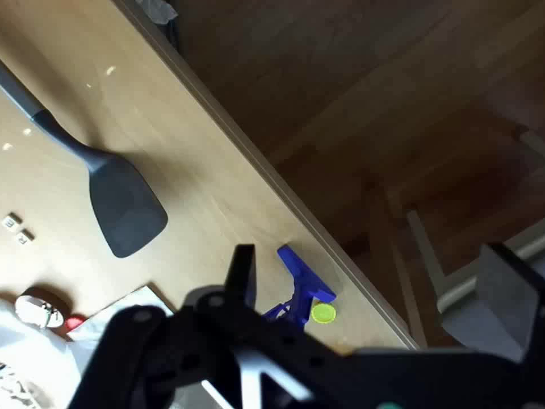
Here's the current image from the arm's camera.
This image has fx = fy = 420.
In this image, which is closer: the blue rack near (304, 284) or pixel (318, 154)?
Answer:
blue rack near (304, 284)
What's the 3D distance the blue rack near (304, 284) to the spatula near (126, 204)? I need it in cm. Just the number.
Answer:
23.0
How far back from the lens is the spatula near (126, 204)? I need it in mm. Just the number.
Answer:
497
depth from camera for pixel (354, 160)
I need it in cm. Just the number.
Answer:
130.7
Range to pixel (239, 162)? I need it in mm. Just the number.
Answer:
485
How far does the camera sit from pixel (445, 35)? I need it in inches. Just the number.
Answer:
44.3
